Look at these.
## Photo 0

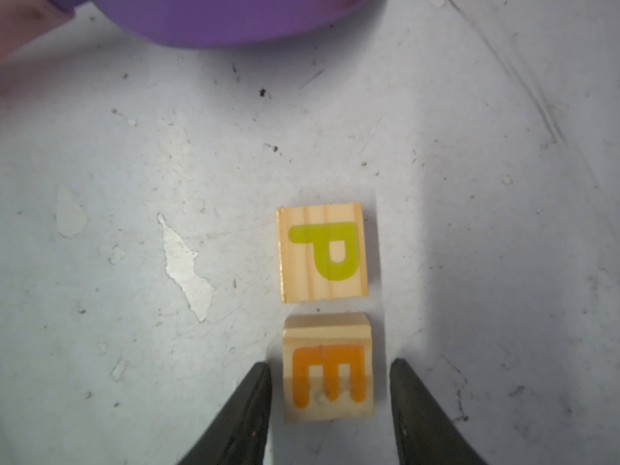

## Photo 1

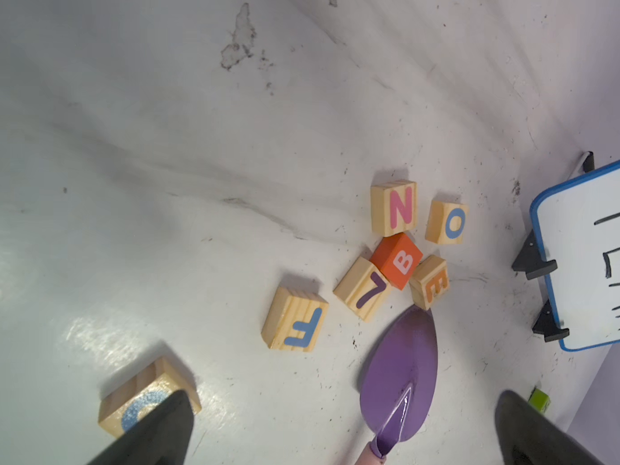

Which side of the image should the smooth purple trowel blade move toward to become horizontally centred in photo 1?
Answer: left
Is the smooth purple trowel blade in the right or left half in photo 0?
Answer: left
